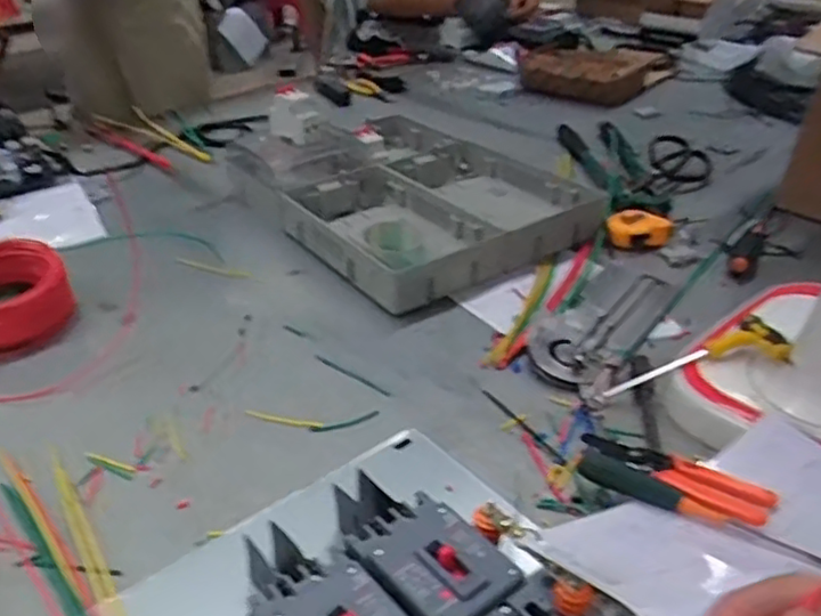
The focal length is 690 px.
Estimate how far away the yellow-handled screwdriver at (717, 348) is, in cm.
66.8
